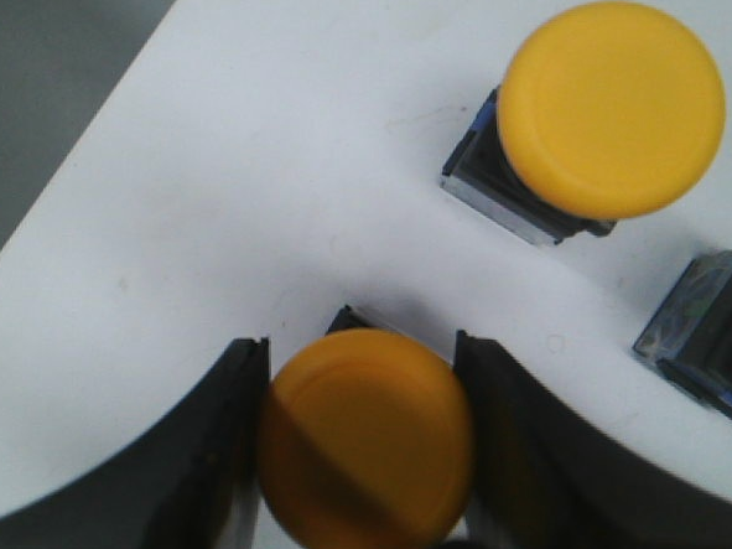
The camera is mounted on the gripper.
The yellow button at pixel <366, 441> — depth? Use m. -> ~0.103 m
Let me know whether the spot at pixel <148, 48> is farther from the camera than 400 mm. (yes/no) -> no
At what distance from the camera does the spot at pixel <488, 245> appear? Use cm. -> ~17.9 cm
